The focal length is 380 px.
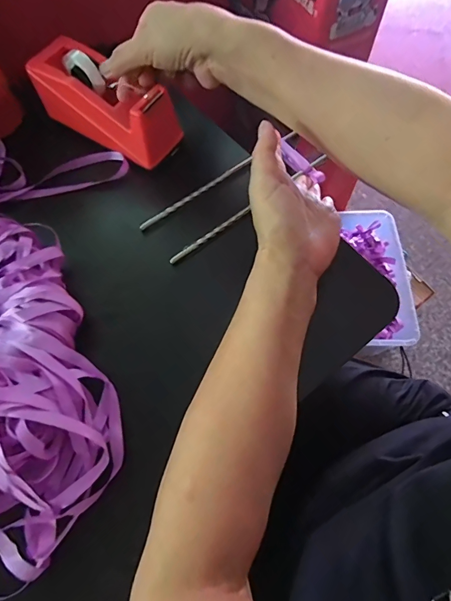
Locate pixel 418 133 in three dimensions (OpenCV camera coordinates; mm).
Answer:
(140, -121, 278)

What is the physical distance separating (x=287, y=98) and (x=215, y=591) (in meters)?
0.340

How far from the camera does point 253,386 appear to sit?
256 mm

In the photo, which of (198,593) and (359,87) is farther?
(359,87)

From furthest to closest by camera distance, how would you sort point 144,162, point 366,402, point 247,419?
point 366,402, point 144,162, point 247,419

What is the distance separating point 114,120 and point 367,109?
0.237 metres

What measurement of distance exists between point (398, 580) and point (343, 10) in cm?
57.0

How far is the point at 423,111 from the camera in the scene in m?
0.272

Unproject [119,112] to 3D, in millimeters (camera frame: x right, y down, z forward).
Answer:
(-103, -184, 376)

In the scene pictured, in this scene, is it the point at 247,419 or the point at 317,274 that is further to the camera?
the point at 317,274

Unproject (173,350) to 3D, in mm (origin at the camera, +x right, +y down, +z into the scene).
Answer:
(-82, 79, 602)

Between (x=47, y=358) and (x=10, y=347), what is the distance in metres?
0.030

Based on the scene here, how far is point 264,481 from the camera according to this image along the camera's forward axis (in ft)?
0.806

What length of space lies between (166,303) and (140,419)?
0.184m

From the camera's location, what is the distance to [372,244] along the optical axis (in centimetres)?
82.4

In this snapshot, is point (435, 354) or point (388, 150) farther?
point (435, 354)

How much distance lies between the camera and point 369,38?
51.3cm

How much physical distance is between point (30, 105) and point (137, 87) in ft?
0.664

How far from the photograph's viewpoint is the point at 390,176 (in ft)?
0.996

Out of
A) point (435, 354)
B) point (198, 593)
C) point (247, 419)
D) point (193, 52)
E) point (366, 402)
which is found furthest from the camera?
point (435, 354)

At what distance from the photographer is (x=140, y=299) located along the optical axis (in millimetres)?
579

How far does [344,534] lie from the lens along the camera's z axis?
0.312m

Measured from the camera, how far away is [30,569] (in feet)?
0.834
